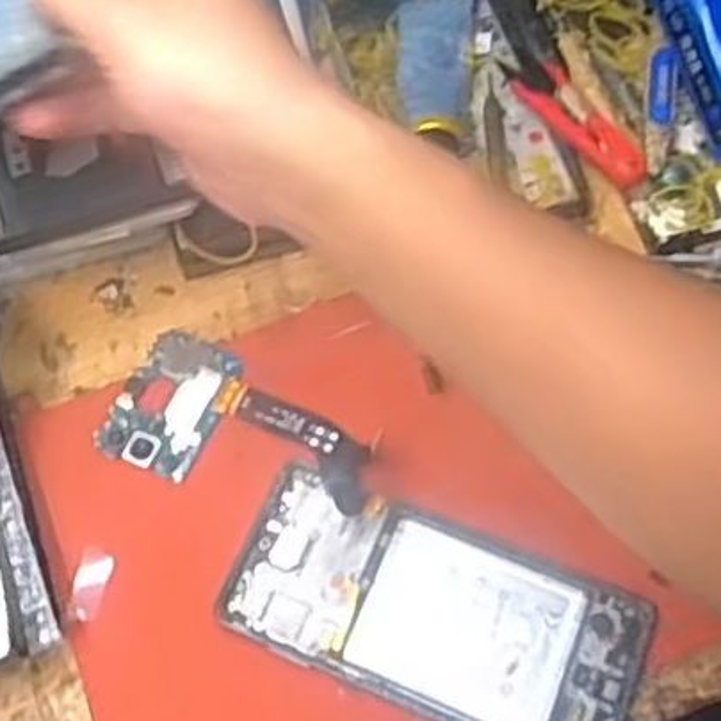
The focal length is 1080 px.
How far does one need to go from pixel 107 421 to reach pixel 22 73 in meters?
0.17

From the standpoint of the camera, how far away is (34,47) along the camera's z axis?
372mm

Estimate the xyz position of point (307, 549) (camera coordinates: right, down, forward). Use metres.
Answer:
(-0.022, 0.078, 0.450)

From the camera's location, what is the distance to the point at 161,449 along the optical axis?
47.2 centimetres

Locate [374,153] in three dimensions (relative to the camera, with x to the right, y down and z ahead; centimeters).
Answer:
(0.4, -6.5, 33.7)

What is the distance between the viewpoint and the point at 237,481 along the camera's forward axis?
0.47 meters

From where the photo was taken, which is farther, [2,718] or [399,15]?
[399,15]

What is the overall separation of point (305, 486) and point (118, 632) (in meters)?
0.10

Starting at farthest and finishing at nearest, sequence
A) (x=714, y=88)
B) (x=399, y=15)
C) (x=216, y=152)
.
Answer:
1. (x=399, y=15)
2. (x=714, y=88)
3. (x=216, y=152)

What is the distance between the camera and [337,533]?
0.45 m

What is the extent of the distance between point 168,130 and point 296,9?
22.2cm

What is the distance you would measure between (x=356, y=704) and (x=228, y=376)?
152 mm

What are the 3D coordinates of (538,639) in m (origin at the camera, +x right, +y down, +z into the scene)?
(0.069, 0.108, 0.425)

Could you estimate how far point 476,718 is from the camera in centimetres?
41.5

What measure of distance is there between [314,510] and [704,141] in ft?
0.86

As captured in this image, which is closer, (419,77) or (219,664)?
(219,664)

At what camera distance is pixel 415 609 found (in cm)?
43.6

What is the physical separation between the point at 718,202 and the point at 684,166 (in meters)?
0.02

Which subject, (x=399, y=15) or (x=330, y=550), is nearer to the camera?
(x=330, y=550)

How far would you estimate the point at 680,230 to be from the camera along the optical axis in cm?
50.7

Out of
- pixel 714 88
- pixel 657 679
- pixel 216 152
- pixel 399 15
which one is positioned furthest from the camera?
pixel 399 15

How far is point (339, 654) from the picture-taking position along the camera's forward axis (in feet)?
1.41

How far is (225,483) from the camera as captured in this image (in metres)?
0.47
